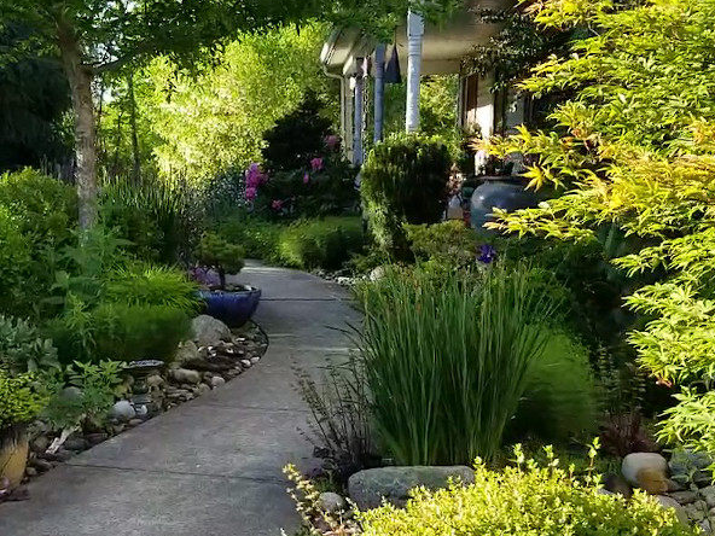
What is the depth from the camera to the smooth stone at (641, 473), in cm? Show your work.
Opposite edges: (620, 472), (668, 472)
Physical size parallel to the image plane ≈ 24.8 cm
Size in the image = 668 − 620 = 48 px
Focal length ≈ 1110 px
Distance from the camera = focal length × physical size / size in the image = 1110 × 24.8 / 48 = 573.5 cm
